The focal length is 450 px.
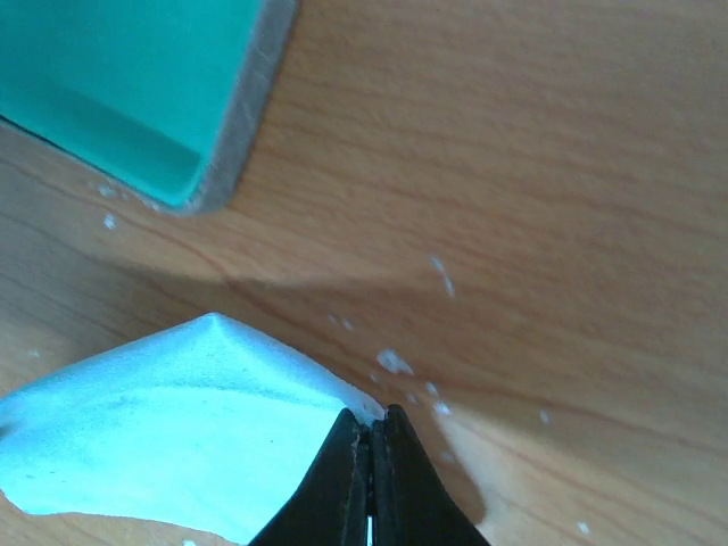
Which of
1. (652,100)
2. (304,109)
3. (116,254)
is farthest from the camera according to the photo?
(116,254)

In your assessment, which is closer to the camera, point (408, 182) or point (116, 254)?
point (408, 182)

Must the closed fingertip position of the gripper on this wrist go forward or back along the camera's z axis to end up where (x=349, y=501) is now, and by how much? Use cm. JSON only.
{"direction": "back", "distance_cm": 3.6}

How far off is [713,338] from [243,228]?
4.44 inches

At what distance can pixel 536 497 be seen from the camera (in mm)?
108

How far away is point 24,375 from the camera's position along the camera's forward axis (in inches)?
5.84

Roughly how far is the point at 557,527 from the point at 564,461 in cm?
1.7

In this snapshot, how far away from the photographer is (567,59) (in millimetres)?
94

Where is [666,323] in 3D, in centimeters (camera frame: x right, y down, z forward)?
(6.6, 1.1, 9.6)

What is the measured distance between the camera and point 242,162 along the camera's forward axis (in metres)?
0.114

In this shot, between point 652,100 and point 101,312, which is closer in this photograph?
point 652,100

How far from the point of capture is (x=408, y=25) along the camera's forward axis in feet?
0.335

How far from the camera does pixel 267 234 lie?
0.387 feet

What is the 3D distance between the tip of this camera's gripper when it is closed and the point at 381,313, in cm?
2.8

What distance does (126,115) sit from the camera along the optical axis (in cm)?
12.3

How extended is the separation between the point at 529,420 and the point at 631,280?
4.0 centimetres

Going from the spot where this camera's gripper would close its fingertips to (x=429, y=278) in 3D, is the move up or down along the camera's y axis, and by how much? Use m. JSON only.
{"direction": "up", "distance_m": 0.031}

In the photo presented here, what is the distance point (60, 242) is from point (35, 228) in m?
0.011

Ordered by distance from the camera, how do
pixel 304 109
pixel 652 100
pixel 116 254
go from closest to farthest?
pixel 652 100 → pixel 304 109 → pixel 116 254

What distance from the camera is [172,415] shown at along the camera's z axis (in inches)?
5.00

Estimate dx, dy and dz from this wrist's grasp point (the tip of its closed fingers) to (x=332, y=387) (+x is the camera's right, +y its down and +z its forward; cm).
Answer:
(-0.9, -0.4, 1.3)

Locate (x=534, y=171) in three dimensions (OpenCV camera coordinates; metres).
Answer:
(0.038, -0.022, 0.099)

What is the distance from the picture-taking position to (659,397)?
0.321 ft

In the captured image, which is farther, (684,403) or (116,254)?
(116,254)

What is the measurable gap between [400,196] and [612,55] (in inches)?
2.09

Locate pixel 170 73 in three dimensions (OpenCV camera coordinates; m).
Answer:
(-0.052, -0.053, 0.119)
